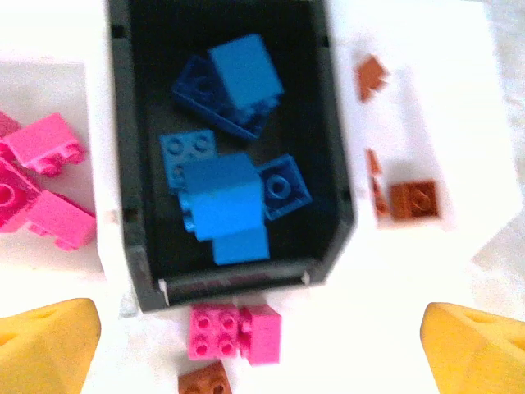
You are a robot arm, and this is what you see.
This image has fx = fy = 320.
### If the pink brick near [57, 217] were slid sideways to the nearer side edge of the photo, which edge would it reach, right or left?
Left.

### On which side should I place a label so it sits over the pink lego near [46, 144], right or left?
Left.

